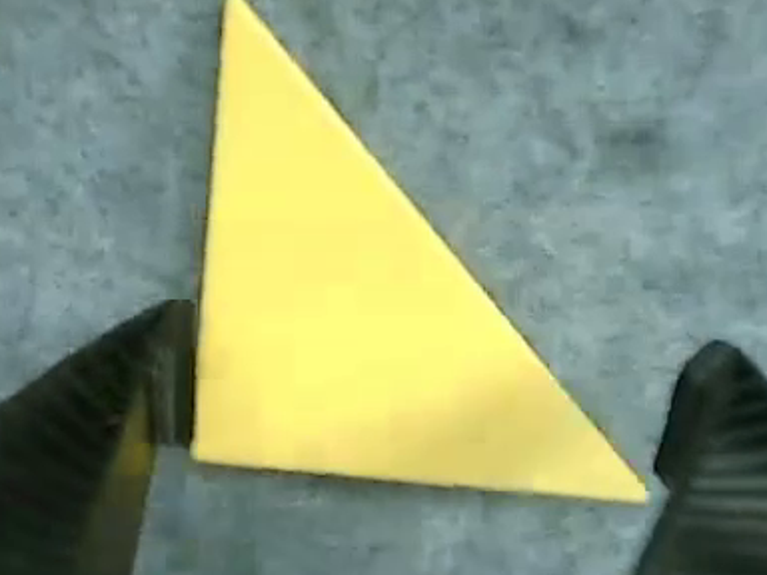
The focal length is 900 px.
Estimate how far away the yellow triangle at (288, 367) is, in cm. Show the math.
Actual size ≈ 4.8 cm
Endpoints: (192, 447), (442, 241)
Apparent size = √((442 − 192)² + (447 − 241)²) = 324 px
Depth = focal length × actual size ÷ apparent size = 900 × 4.8 ÷ 324 = 13.3 cm
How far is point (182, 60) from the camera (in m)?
0.131
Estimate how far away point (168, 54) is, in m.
0.131
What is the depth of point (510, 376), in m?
0.131
